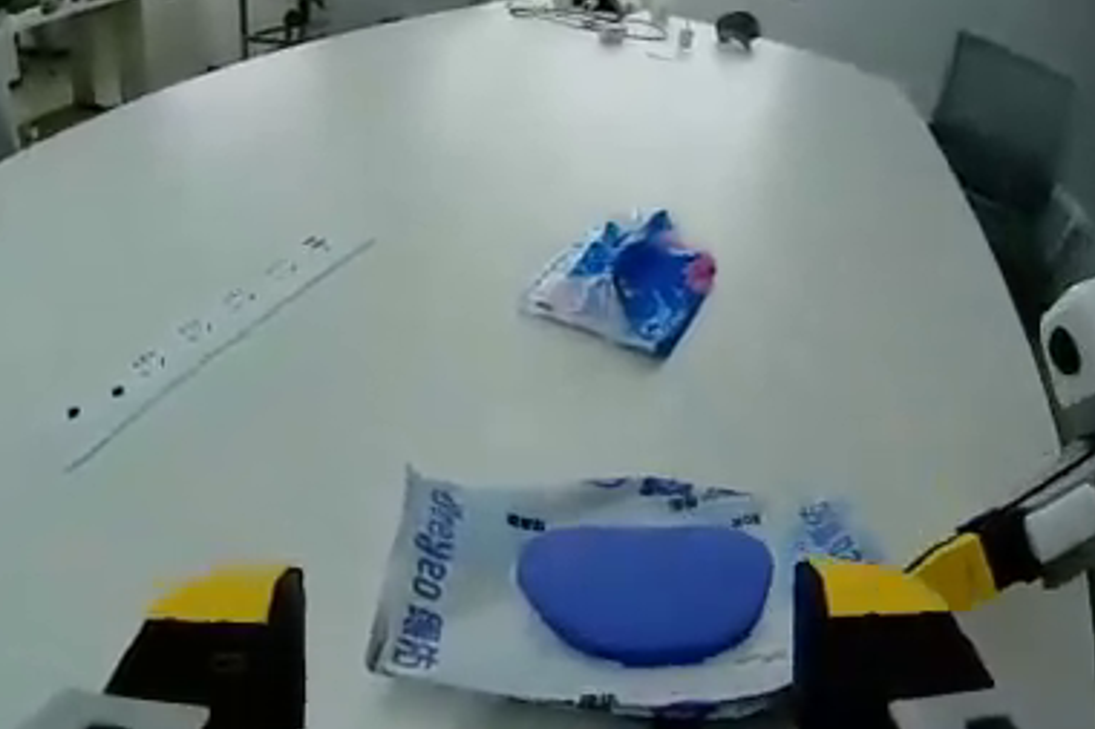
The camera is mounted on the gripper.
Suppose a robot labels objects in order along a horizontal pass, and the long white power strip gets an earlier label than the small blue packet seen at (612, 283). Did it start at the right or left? Left
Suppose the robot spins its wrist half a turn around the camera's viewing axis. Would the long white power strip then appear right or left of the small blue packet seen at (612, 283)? Right
